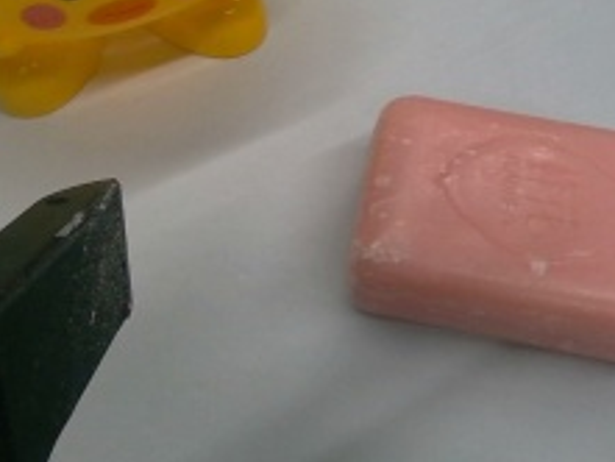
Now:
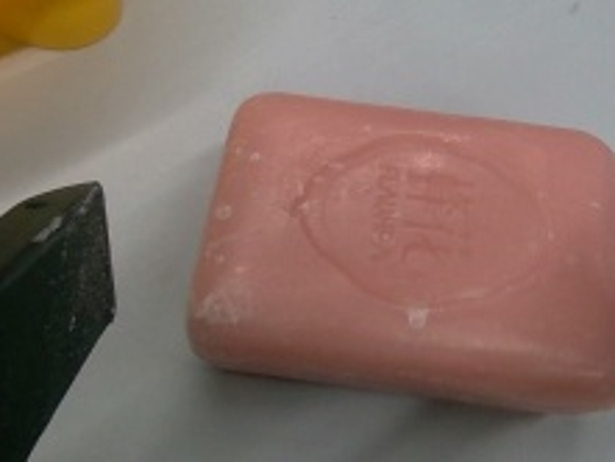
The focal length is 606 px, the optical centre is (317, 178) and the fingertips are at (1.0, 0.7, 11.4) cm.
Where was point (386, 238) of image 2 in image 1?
[512, 208]
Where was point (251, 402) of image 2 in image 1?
[387, 341]
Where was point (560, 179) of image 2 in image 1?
out of view
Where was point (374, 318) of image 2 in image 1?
[504, 265]
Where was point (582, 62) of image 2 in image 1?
out of view
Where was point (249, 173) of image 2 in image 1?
[402, 154]
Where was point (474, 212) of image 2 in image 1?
[579, 194]
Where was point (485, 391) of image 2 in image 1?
[587, 331]
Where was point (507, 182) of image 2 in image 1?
[605, 173]
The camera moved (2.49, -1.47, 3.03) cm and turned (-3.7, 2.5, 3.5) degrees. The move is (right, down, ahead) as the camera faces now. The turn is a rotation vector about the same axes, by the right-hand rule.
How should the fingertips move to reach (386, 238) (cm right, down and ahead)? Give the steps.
Same point in image 1: (512, 208)
Lens distortion: small
Without the rotation = (512, 208) rotated by (3.7, -2.5, -3.5) degrees = (483, 158)
Shift in x = 483 − 386 = 97 px
Pixels from centre = 483 − 317 = 166 px
Depth = (focal length × move right − pixels from centre × move ahead) ÷ shift = (606 × 2.49 − 166 × 3.03) ÷ 97 = (1508.94 − 502.98) ÷ 97 = 1005.96 ÷ 97 = 10.4 cm
Right of the camera = (x − centre x) × depth ÷ focal length = (386 − 317) × 10.4 ÷ 606 = 1.2 cm
Down from the camera = (y − centre y) × depth ÷ focal length = (238 − 178) × 10.4 ÷ 606 = 1.0 cm
Offset = (right, down, depth) − fingertips = (1.2, 1.0, 10.4) − (1.0, 0.7, 11.4) = (0.2, 0.3, -1.0) cm
Is that point where the fingertips would close? yes
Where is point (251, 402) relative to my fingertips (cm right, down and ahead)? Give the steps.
Same point in image 1: (387, 341)
Lens distortion: small
Without the rotation = (387, 341) rotated by (3.7, -2.5, -3.5) degrees = (368, 295)
Shift in x = 368 − 251 = 117 px
Pixels from centre = 368 − 317 = 51 px
Depth = (focal length × move right − pixels from centre × move ahead) ÷ shift = (606 × 2.49 − 51 × 3.03) ÷ 117 = (1508.94 − 154.53) ÷ 117 = 1354.41 ÷ 117 = 11.6 cm
Right of the camera = (x − centre x) × depth ÷ focal length = (251 − 317) × 11.6 ÷ 606 = -1.3 cm
Down from the camera = (y − centre y) × depth ÷ focal length = (402 − 178) × 11.6 ÷ 606 = 4.3 cm
Offset = (right, down, depth) − fingertips = (-1.3, 4.3, 11.6) − (1.0, 0.7, 11.4) = (-2.3, 3.6, 0.2) cm
Is that point where the fingertips would close? no
